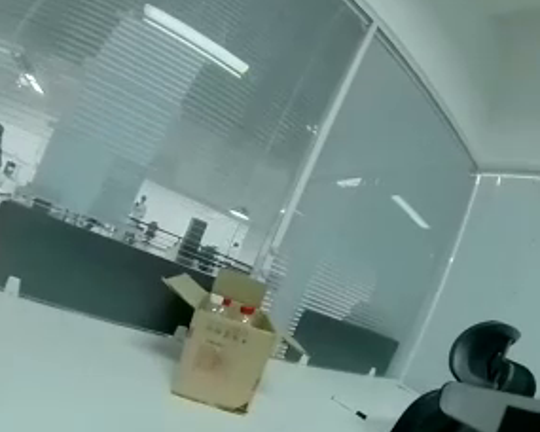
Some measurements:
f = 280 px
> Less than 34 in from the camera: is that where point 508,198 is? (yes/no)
no
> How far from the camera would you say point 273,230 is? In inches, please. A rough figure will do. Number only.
44
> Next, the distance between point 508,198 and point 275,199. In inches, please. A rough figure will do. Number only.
65
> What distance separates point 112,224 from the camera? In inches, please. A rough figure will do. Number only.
34
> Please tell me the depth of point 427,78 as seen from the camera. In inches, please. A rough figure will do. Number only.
59
